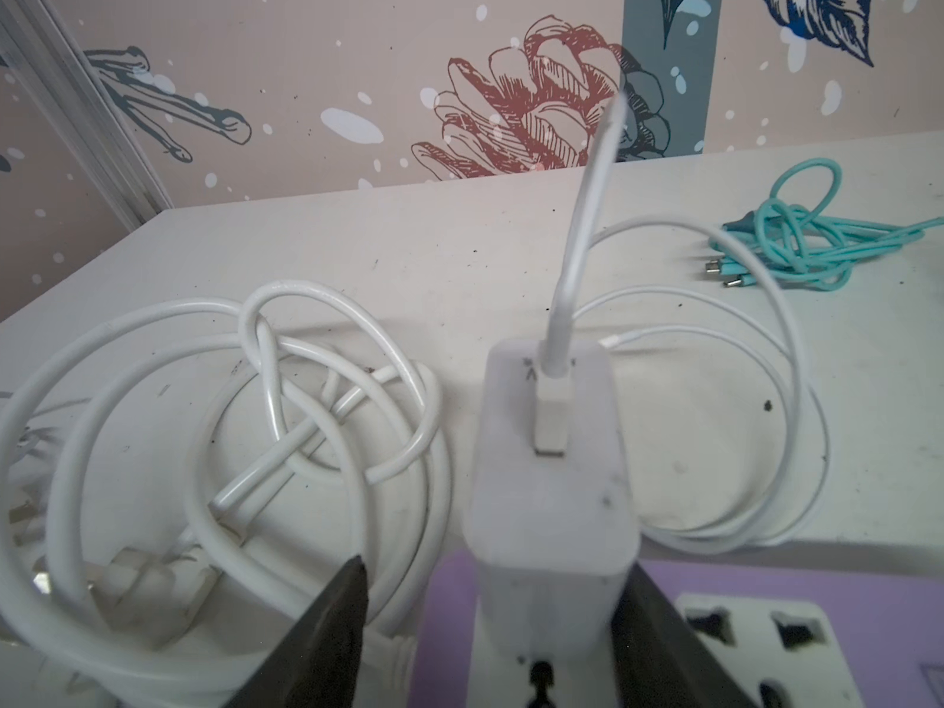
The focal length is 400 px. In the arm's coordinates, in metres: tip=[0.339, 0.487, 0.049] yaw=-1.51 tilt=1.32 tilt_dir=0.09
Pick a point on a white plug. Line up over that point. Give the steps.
White plug: pixel (550, 491)
Where the gripper would land: (490, 576)
Error right in the picture ≈ 0.015 m
Error up in the picture ≈ -0.002 m
Picture right, in the arm's axes = (cos(yaw), sin(yaw)) = (cos(-1.51), sin(-1.51)) = (0.061, -0.998)
Picture up, in the arm's axes = (-sin(yaw), cos(yaw)) = (0.998, 0.061)
Move = error right × picture right + error up × picture up = 0.015 × (0.061, -0.998) + (-0.002) × (0.998, 0.061) = (-0.001, -0.015) m
New position = tip + move = (0.339, 0.487) + (-0.001, -0.015) = (0.338, 0.472) m
Length of the move = √((-0.001)² + (-0.015)²) = 0.015 m
Lined up before the move (within 0.02 m)? 0.015 < 0.02, so yes
